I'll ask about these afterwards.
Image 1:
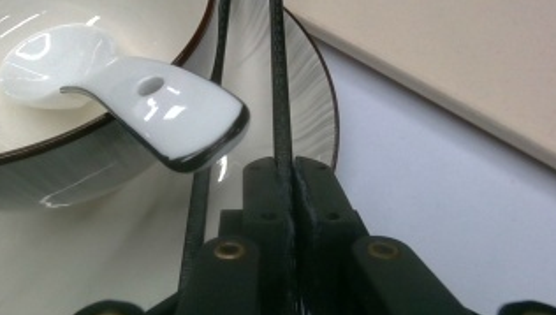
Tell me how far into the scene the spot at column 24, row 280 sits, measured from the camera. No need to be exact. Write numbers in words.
one hundred twenty-four millimetres
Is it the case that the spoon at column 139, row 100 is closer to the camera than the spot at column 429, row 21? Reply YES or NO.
YES
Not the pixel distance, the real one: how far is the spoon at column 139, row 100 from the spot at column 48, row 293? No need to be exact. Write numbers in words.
ninety-three millimetres
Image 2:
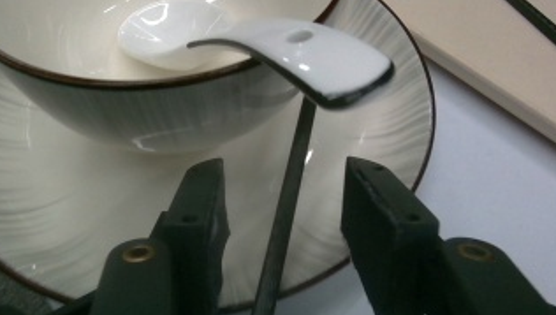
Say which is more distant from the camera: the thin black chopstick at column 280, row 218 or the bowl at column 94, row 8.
the bowl
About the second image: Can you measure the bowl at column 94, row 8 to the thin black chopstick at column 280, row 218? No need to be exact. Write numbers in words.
one hundred twelve millimetres
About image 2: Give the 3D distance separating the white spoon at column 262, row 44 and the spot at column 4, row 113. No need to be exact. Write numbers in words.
one hundred twenty-three millimetres
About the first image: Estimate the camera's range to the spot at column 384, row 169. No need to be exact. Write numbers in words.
one hundred sixty-five millimetres
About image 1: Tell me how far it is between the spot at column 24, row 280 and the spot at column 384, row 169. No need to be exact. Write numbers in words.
one hundred forty-four millimetres
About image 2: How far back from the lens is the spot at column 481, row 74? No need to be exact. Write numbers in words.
one hundred ninety-seven millimetres
